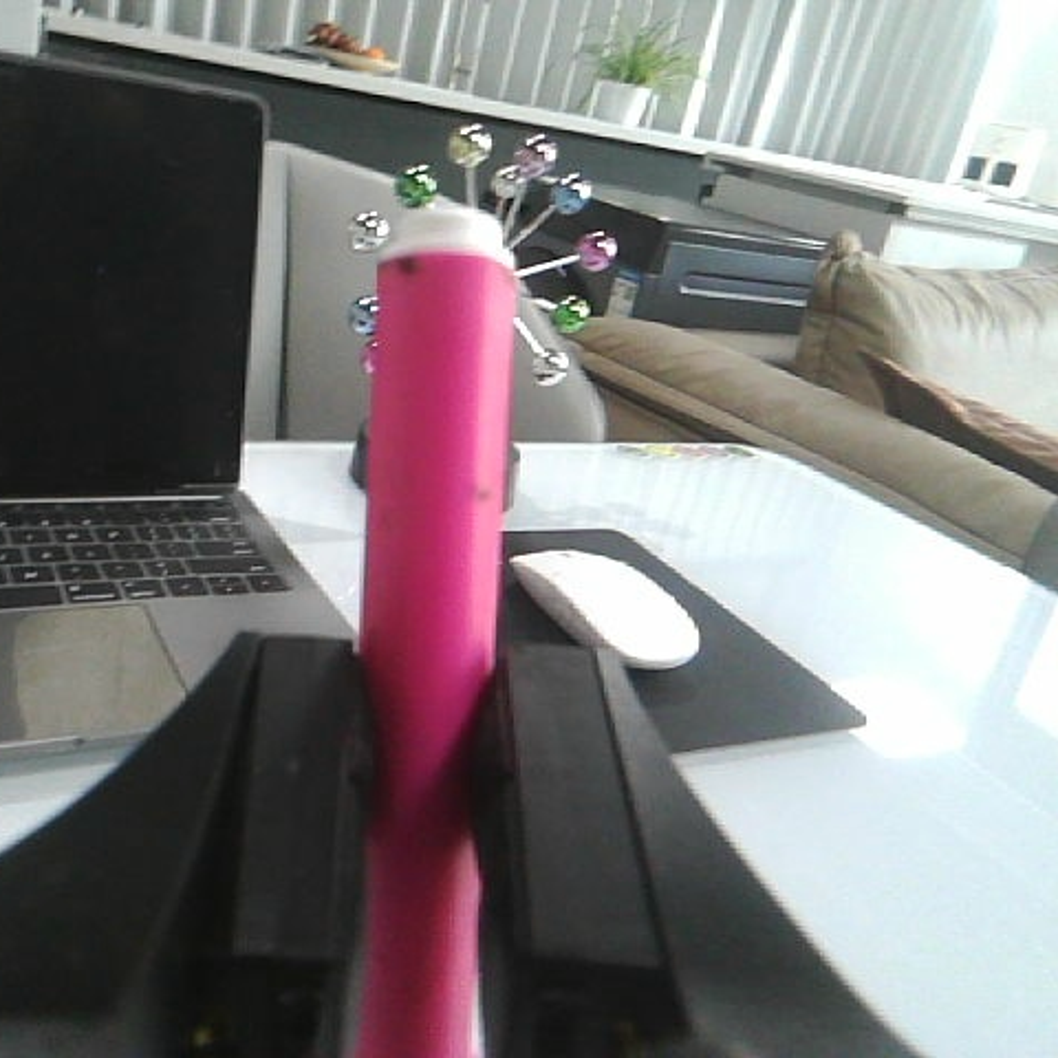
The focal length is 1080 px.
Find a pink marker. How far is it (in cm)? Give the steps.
Pixel: (437, 457)
Opposite edges: (362, 631), (494, 637)
Size in pixels = √((494 - 362)² + (637 - 631)²) = 132 px
Physical size ≈ 1.4 cm
Distance from the camera = focal length × physical size / size in pixels = 1080 × 1.4 / 132 = 11.5 cm
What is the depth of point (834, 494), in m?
0.835
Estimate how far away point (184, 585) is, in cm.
48.1
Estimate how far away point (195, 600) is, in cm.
47.1
